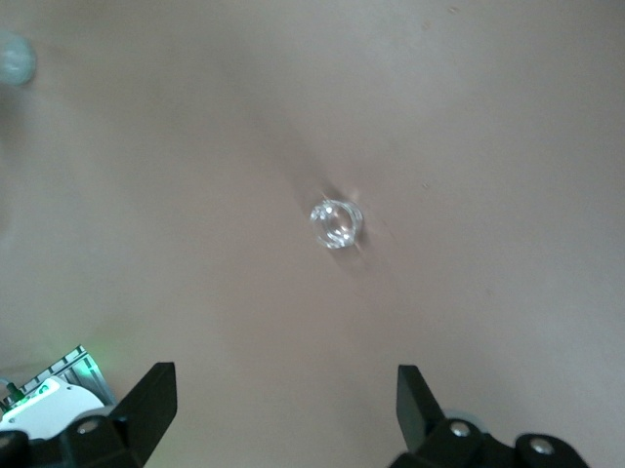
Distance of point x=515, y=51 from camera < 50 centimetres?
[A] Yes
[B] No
A

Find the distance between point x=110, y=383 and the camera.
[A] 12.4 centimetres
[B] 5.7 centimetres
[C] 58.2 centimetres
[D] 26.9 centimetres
C

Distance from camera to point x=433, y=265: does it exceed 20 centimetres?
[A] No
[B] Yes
B

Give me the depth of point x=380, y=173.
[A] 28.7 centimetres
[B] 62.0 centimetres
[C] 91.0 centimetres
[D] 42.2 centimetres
D

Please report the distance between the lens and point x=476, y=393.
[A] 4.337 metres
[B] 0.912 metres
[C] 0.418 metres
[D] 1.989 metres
C

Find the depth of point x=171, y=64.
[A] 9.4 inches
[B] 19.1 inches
B

